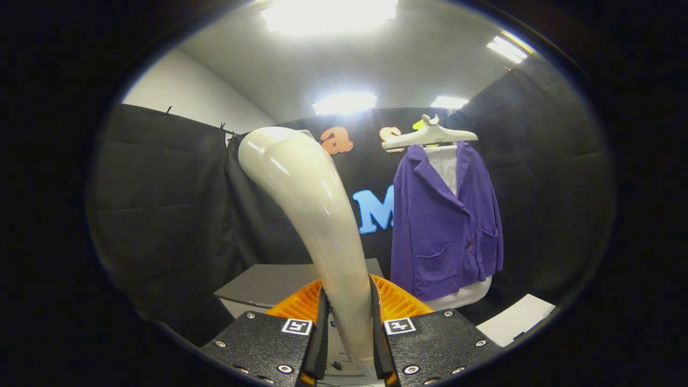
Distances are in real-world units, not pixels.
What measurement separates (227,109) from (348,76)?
1.471 metres

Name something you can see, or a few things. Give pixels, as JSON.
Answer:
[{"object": "cream garment steamer", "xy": [309, 207]}, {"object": "purple jacket", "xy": [446, 226]}, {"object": "pale hanger", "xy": [428, 135]}]

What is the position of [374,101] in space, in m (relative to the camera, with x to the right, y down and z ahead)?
(0.371, -1.649, 2.158)

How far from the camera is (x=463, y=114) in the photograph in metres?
0.642

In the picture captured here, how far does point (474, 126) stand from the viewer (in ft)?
1.929

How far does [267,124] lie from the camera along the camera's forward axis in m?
2.208

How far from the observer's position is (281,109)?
2002 millimetres

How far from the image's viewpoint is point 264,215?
95.2 cm

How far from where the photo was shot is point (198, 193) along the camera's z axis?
77.6 centimetres

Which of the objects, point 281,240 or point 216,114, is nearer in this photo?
point 281,240

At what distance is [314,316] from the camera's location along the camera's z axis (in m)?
0.075

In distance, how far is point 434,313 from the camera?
0.208 ft

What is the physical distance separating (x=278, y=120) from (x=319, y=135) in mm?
1789

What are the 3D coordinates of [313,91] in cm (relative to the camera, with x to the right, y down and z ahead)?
(-45.0, -156.2, 175.9)

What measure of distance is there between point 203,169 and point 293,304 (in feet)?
3.870

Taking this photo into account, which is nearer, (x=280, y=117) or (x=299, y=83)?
(x=299, y=83)

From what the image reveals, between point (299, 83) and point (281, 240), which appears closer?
point (281, 240)

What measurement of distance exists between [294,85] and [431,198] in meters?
2.110
